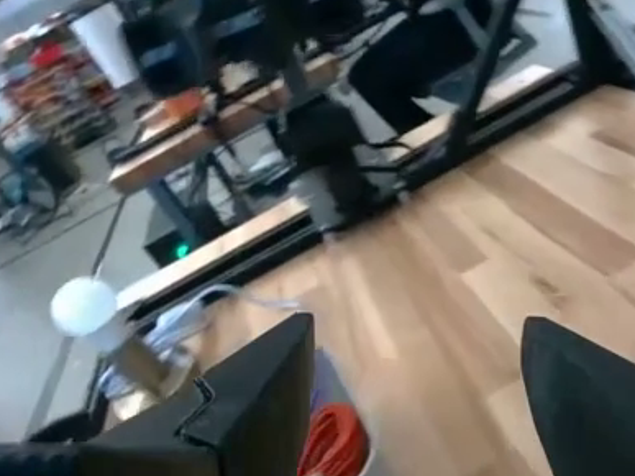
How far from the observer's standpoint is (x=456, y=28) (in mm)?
1945

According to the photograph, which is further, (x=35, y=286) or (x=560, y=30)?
(x=35, y=286)

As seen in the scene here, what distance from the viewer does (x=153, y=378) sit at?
1.893ft

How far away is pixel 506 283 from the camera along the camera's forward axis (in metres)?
0.463

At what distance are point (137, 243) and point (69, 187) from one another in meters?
2.154

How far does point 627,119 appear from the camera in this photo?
1.882 ft

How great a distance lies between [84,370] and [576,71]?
2682 mm

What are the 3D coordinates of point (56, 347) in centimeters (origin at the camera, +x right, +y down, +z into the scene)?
(-143.7, 61.0, 310.5)

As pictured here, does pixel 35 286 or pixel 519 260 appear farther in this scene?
pixel 35 286

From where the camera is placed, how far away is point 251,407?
6.7cm

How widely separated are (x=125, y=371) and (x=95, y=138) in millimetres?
5494

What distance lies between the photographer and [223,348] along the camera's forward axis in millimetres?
607

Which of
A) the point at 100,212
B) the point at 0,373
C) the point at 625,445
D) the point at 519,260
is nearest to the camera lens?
the point at 625,445

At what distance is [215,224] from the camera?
7.058 feet

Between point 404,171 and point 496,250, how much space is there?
21.6cm

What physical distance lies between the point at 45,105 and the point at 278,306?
199.35 inches

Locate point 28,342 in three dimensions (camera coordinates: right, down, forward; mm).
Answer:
(-1713, 628, 3360)

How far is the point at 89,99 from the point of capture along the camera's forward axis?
5.029 meters

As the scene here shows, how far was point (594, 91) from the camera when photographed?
26.06 inches

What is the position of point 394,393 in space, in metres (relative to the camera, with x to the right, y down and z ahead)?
(0.064, 0.127, 0.427)

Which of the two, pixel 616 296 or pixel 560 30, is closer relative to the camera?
pixel 616 296

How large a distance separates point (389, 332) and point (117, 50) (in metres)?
1.842

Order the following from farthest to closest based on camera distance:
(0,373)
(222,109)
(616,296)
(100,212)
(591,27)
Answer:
(100,212) > (0,373) > (222,109) > (591,27) > (616,296)
